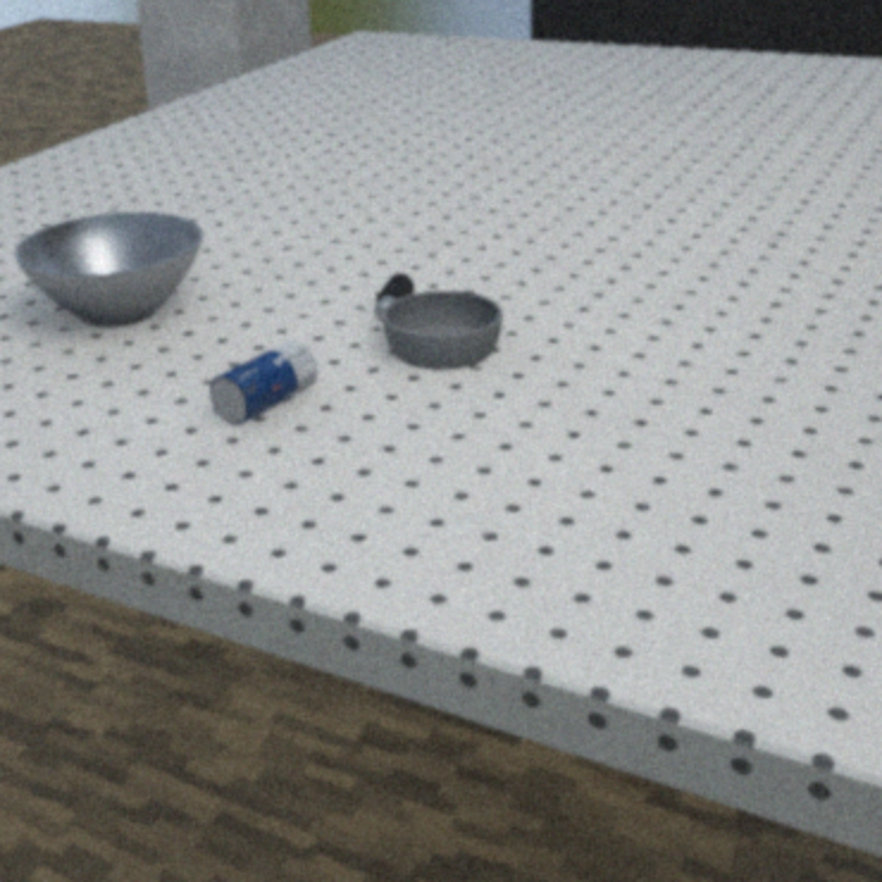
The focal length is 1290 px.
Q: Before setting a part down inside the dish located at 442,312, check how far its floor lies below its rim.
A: Approximately 1.9 cm.
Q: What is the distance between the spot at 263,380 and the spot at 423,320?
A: Approximately 12.8 cm.
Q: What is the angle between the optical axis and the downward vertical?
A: Approximately 61°.
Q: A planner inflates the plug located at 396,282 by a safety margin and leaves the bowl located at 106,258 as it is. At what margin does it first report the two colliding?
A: Approximately 10.4 cm.
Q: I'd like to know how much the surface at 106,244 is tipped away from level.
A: Approximately 56°.
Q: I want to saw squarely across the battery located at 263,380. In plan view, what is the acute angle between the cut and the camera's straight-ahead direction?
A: Approximately 54°.
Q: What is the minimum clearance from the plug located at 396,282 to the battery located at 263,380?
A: Approximately 8.0 cm.
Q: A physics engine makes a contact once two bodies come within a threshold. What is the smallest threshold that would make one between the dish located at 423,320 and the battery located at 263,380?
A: Approximately 4.9 cm.
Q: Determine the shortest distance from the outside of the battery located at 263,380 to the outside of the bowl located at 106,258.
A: Approximately 9.4 cm.
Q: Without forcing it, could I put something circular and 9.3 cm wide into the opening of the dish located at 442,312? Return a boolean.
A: False
